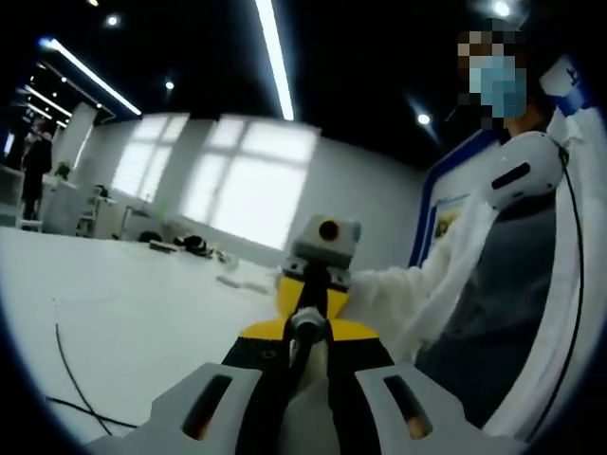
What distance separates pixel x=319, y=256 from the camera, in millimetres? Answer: 250 millimetres
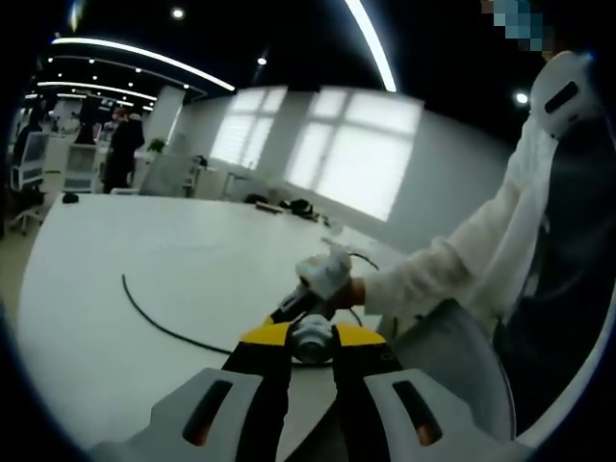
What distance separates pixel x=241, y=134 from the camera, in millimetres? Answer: 3405 millimetres
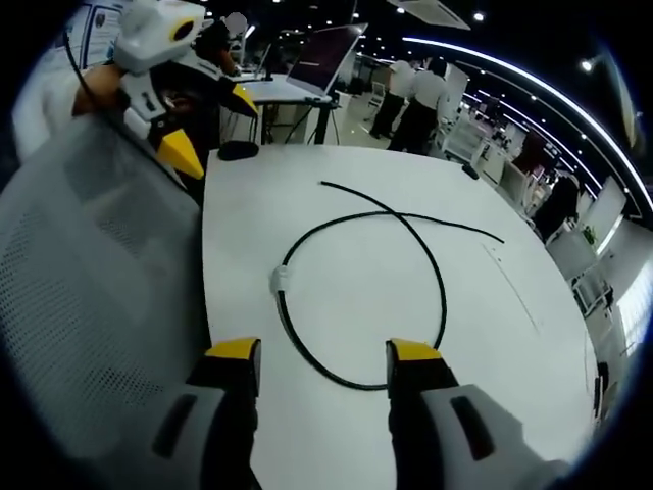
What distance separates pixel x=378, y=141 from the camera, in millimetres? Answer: 3146 millimetres
